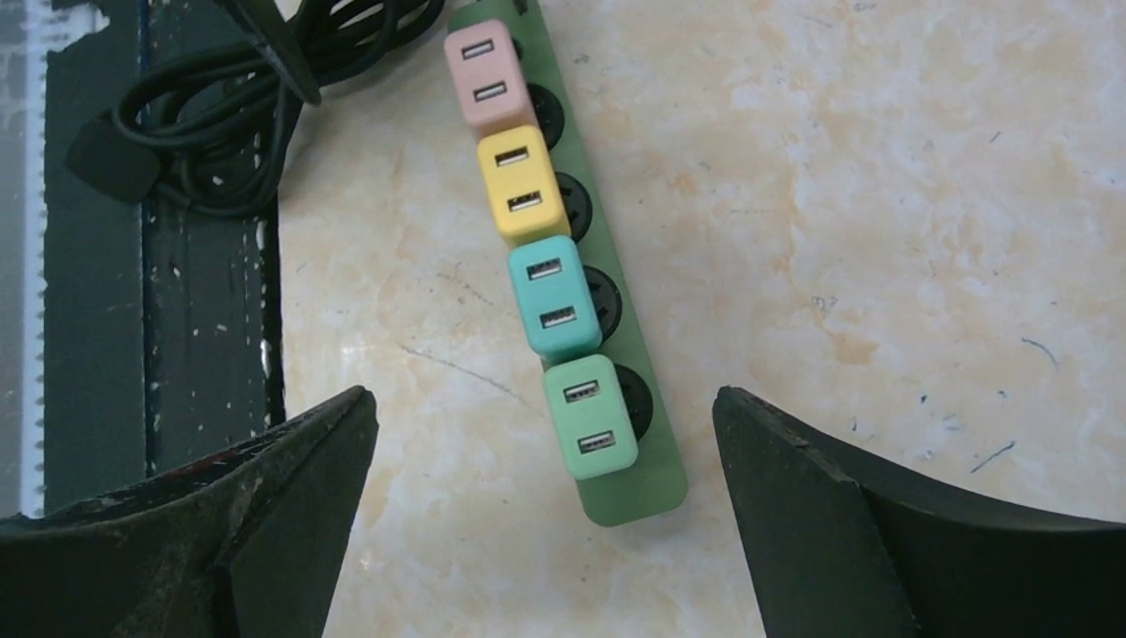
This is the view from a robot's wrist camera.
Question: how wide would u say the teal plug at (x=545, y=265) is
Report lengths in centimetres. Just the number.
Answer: 2.5

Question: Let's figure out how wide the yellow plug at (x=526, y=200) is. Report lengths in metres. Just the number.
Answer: 0.025

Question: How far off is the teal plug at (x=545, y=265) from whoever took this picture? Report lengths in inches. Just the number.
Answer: 8.2

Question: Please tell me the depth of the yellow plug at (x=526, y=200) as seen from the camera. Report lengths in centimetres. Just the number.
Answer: 21.1

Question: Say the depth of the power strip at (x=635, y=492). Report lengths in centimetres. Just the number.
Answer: 25.4

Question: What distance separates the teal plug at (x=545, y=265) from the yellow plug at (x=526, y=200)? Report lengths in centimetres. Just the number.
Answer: 2.5

